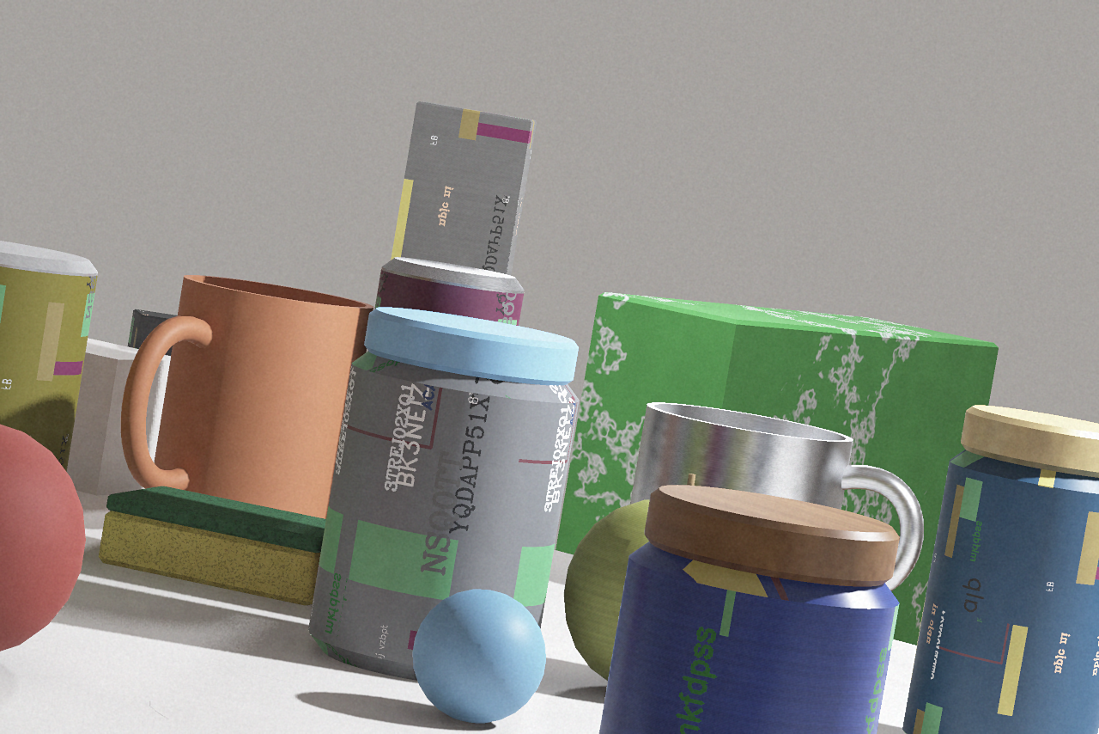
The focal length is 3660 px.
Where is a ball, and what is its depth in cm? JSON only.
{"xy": [479, 656], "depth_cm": 115.3}
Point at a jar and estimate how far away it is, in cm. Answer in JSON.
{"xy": [752, 618], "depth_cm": 97.6}
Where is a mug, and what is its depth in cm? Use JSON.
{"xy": [246, 393], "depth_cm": 145.4}
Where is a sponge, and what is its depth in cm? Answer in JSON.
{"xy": [214, 542], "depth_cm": 136.9}
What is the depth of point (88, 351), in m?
1.586
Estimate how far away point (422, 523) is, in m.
1.228
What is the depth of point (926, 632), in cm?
125.7
